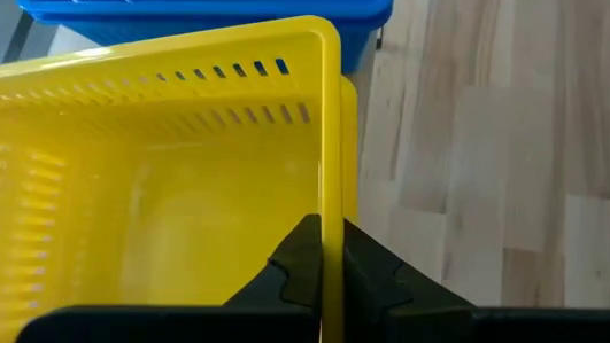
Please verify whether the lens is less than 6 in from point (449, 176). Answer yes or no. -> no
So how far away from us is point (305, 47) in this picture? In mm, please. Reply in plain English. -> Point (305, 47) has a depth from the camera of 119 mm.
